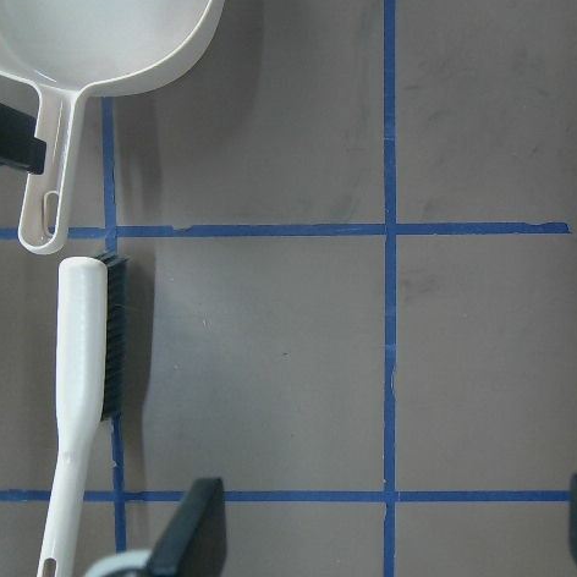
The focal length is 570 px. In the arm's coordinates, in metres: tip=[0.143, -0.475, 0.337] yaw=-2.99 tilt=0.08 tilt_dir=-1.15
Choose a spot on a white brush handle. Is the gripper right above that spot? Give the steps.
White brush handle: pixel (82, 274)
Going straight down, the gripper lands at: (376, 345)
Offset right in the picture ≈ -0.230 m
Offset up in the picture ≈ 0.066 m
Picture right, in the arm's axes = (cos(yaw), sin(yaw)) = (cos(-2.99), sin(-2.99)) = (-0.989, -0.151)
Picture up, in the arm's axes = (-sin(yaw), cos(yaw)) = (0.151, -0.989)
Move = offset right × picture right + offset up × picture up = -0.230 × (-0.989, -0.151) + 0.066 × (0.151, -0.989) = (0.237, -0.031) m
Goal = tip + move = (0.143, -0.475) + (0.237, -0.031) = (0.380, -0.506) m
Length of the move = √(0.237² + (-0.031)²) = 0.239 m
Lined up (within 0.02 m)? 0.239 ≥ 0.02, so no
